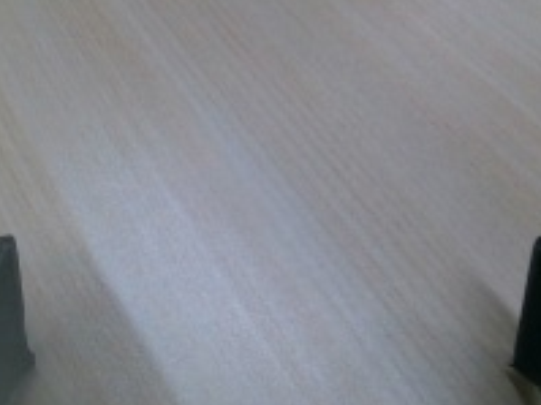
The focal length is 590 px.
Checking: how far is the spot at (251, 275) from the spot at (246, 292), in millimetres? Leave out the unit.
=> 3
Checking: how far is the spot at (115, 159) from the wooden table at (216, 112), in millimetres? Leave out the unit.
=> 24
Checking: how far is the spot at (398, 31) from the spot at (194, 28), in millimetres? Leave out the unit.
=> 47
Checking: how far is the spot at (66, 384) from the spot at (341, 343), in millimetres? Leave out the unit.
=> 47
What's the depth of the spot at (194, 28) in this frame, in millimetres? Leave out the unit.
=> 139
In this picture, how far from the camera is the spot at (66, 384), in millimetres? Leave out the unit.
=> 96
